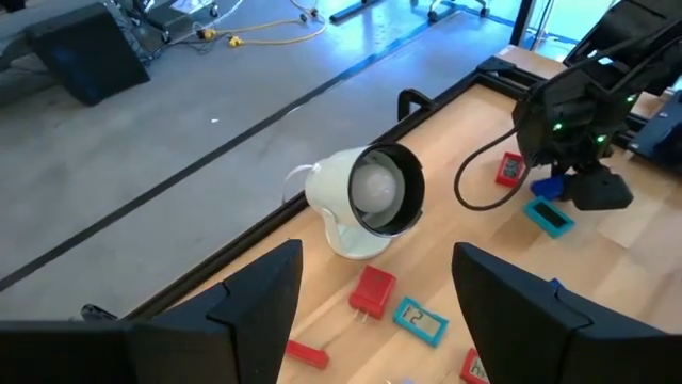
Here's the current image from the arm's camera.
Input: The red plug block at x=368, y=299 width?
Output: 4.1 centimeters or so.
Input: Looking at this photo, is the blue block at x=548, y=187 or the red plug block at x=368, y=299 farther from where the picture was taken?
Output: Looks like the blue block.
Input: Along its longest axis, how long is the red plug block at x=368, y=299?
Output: Looks like 5.9 centimeters.
